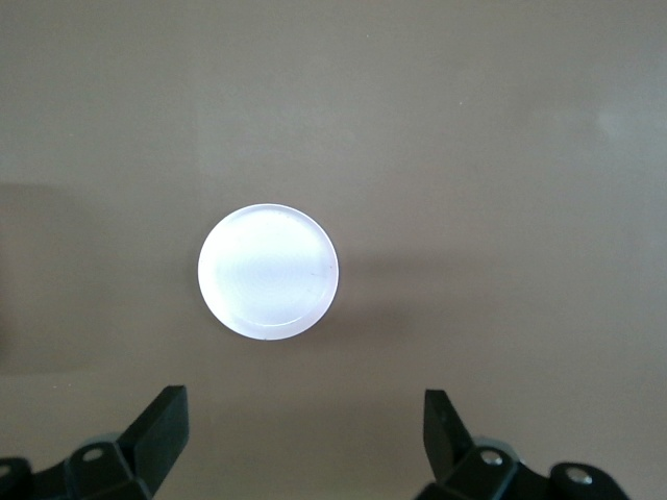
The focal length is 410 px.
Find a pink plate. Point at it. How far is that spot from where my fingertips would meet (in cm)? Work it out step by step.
Where the fingertips would meet: pixel (309, 398), depth ≈ 16.4 cm
Pink plate: pixel (267, 270), depth ≈ 55.4 cm
Forward = object depth − fingertip depth = 55.4 − 16.4 = 39.0 cm
Right of the fingertips ≈ -8.4 cm
Down from the fingertips ≈ -3.5 cm
Total distance = √(forward² + right² + down²) = √(39.0² + (-8.4)² + (-3.5)²) = 40.0 cm
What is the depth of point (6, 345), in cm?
54.7
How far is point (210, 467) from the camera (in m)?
0.593
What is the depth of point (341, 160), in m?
0.541
